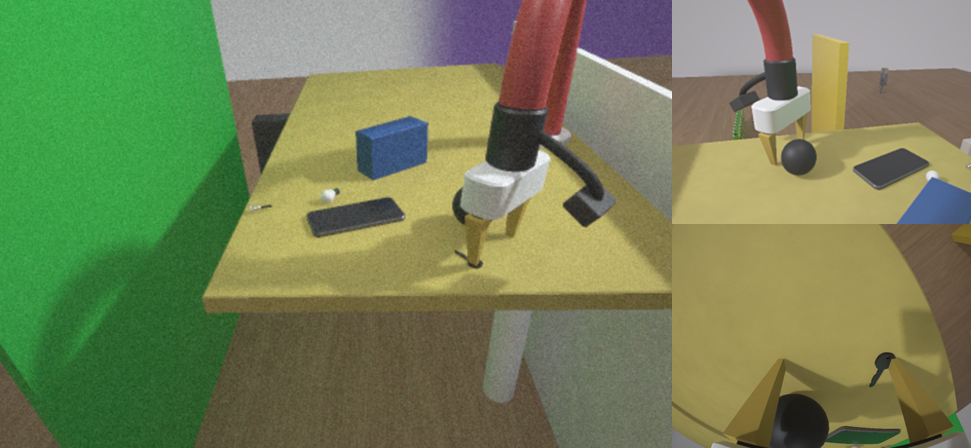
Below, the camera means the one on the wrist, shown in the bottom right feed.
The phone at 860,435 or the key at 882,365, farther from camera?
phone
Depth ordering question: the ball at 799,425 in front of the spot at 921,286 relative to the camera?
Yes
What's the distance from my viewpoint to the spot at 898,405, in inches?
7.2
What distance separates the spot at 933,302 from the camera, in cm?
93.7
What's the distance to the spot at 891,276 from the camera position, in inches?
3.4
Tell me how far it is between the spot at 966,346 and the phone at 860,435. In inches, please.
74.8
